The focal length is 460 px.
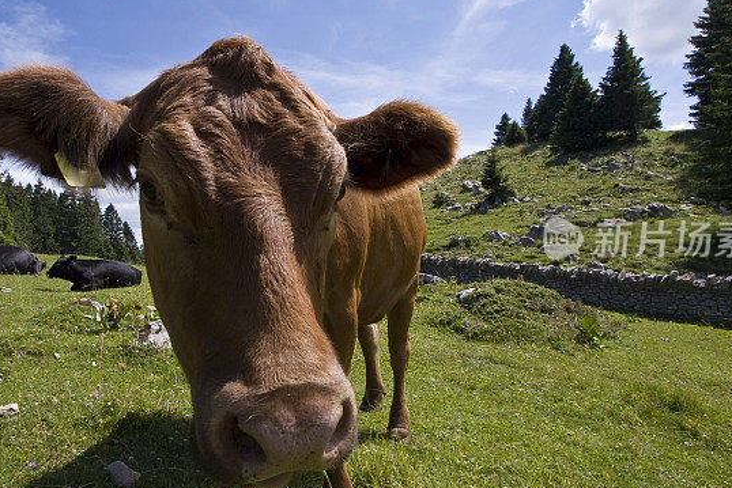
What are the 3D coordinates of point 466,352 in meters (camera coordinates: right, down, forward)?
(1.90, 2.15, 9.51)

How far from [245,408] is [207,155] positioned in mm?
1101

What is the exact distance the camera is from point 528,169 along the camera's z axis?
50308mm

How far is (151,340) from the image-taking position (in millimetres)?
6458

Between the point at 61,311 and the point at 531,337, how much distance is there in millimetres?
9831

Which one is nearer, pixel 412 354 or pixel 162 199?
pixel 162 199

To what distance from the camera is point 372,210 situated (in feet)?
13.4

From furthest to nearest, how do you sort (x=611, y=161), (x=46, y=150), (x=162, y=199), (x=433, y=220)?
(x=611, y=161)
(x=433, y=220)
(x=46, y=150)
(x=162, y=199)

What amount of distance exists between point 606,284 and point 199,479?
19.6 metres

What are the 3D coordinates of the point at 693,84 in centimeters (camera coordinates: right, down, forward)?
(3407, -1704, 5392)

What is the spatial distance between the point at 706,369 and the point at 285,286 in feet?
39.7

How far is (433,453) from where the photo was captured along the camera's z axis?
4884 mm

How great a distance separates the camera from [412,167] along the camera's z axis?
3.21 m

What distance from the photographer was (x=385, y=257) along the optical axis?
14.6 feet

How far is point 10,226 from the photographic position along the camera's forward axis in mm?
39171

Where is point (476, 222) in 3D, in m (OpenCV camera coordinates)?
(7.69, -1.63, 34.48)

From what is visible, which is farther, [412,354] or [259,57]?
[412,354]

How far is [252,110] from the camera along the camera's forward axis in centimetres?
216

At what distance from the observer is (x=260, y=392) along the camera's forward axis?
1.59 m

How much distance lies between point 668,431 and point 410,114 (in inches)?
251

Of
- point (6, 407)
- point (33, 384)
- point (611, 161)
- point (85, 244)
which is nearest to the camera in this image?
point (6, 407)

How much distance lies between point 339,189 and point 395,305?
3.15 meters

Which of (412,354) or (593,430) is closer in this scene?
(593,430)
